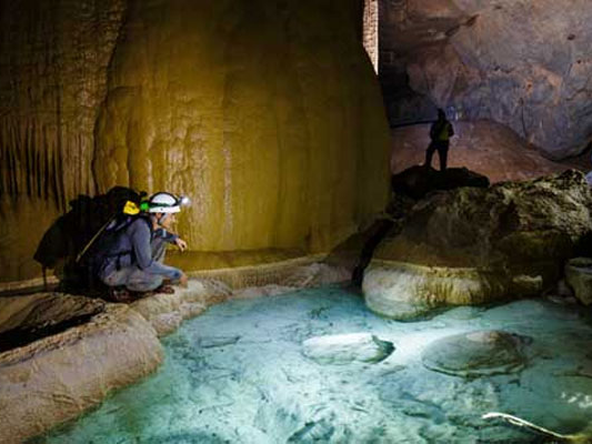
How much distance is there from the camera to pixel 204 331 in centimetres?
563

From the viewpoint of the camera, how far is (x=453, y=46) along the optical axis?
661 inches

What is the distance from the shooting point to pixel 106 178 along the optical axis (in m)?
6.92

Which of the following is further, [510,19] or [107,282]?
[510,19]

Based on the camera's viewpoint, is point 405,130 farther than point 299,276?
Yes

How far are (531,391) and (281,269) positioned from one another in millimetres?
3866

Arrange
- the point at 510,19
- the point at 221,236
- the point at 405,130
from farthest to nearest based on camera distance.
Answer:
1. the point at 405,130
2. the point at 510,19
3. the point at 221,236

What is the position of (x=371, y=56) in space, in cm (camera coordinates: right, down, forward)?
(177, -390, 1310)

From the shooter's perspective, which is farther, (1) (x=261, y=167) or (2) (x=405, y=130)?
(2) (x=405, y=130)

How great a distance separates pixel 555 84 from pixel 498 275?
10150mm

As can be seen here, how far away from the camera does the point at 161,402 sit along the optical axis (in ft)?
13.4

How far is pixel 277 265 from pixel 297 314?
127cm

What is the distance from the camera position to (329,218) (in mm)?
8131

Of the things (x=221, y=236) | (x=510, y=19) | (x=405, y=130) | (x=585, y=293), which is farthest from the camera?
(x=405, y=130)

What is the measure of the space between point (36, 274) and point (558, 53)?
1294 centimetres

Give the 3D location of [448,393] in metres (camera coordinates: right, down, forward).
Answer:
(1.11, 1.25, 4.07)

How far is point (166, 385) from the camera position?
172 inches

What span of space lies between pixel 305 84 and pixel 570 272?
418 cm

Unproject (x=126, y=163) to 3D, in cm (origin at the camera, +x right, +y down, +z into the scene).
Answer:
(-213, -73, 695)

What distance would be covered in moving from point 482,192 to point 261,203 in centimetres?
293

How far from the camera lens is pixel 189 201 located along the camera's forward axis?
6627 mm

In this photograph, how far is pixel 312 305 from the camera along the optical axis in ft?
21.5

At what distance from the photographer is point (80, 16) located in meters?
7.03
